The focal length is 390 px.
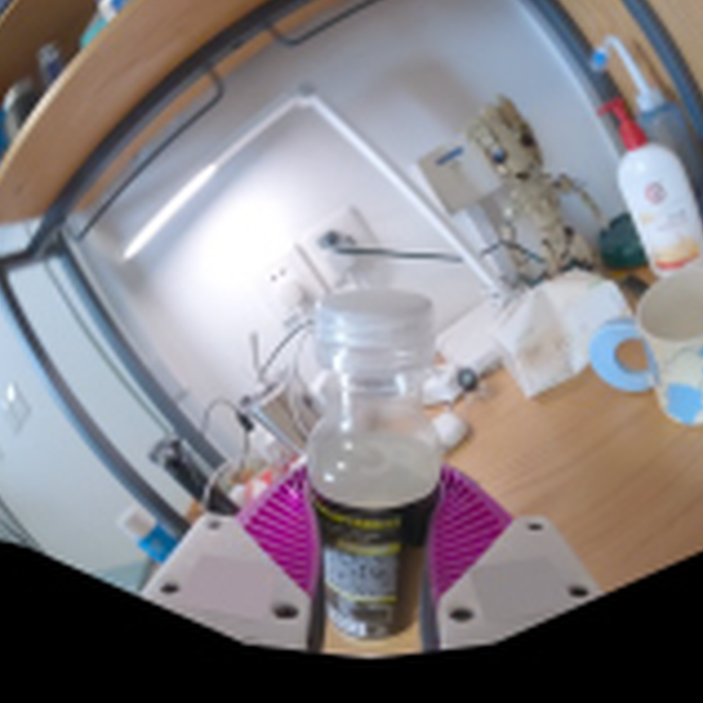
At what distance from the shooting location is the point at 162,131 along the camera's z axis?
1.536ft

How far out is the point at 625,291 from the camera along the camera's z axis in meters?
0.36

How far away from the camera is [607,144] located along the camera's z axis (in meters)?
0.45

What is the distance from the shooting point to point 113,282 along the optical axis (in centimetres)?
56.1

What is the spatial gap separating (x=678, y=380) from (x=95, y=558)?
1404 millimetres

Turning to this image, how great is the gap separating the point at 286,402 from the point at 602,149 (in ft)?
1.97

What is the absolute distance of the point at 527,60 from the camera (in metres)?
0.41

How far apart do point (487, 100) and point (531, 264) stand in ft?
0.81

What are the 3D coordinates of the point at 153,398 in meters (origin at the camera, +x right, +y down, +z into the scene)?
(-0.330, 0.086, 0.587)

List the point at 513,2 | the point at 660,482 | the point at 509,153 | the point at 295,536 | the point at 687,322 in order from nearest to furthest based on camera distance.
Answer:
1. the point at 295,536
2. the point at 660,482
3. the point at 687,322
4. the point at 509,153
5. the point at 513,2

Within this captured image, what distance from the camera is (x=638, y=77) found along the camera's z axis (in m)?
0.26

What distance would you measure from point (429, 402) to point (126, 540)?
3.026 ft

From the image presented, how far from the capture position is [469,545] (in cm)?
9.1

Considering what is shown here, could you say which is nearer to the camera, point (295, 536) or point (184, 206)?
point (295, 536)

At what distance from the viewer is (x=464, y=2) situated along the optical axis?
0.38m

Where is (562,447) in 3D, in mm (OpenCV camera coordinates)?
(165, 81, 270)

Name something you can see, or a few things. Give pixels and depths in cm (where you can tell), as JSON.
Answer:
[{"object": "clear plastic water bottle", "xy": [371, 478]}, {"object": "white cup", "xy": [696, 349], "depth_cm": 15.4}, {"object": "red cap", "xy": [625, 126], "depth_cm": 24.7}, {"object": "wooden table", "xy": [585, 478], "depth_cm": 23.0}]

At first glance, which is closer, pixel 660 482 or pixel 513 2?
pixel 660 482
